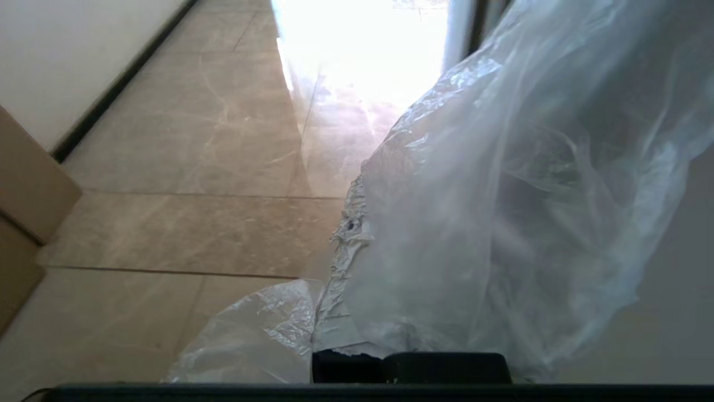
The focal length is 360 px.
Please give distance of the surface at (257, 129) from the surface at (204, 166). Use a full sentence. A straight line from the surface at (257, 129) to the surface at (204, 166) would be 219 millimeters long.
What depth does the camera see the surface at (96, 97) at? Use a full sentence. The range from the camera to the surface at (96, 97) is 1294 millimeters.
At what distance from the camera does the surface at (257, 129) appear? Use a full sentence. The estimated depth of the surface at (257, 129) from the camera is 1220 millimeters.
